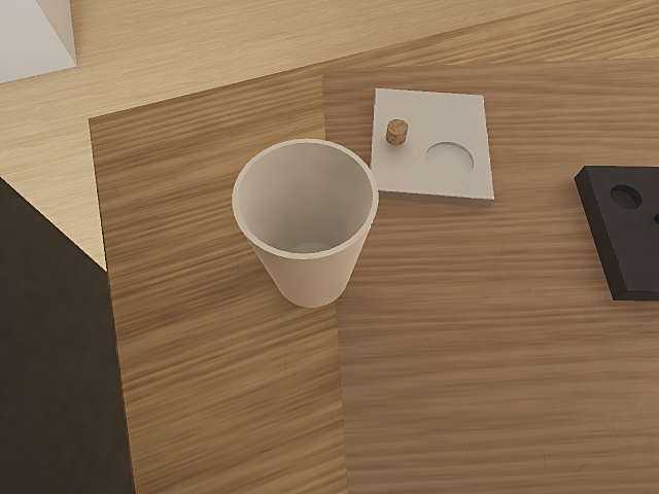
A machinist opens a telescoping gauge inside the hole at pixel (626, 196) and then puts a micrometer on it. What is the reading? ~2.3 centimetres
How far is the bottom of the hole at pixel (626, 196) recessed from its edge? ~0.8 centimetres
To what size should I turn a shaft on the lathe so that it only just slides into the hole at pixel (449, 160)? ~4.0 centimetres
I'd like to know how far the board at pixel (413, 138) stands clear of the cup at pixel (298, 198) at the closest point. ~5.2 centimetres
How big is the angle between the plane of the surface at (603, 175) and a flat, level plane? ~0°
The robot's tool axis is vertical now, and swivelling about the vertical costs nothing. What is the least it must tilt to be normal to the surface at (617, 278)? ~89°
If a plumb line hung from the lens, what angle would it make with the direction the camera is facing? ~28°
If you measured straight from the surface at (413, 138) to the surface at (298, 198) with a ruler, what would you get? ~13.6 centimetres
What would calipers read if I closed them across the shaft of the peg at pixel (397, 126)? ~1.7 centimetres
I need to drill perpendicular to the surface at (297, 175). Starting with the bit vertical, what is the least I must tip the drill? ~83°
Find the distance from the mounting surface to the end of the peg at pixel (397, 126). ~1.3 centimetres
